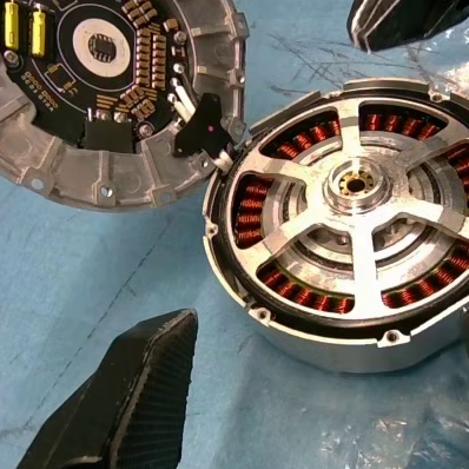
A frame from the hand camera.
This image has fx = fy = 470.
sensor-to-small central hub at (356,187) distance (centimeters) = 14.2
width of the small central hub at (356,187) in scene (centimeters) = 1.8
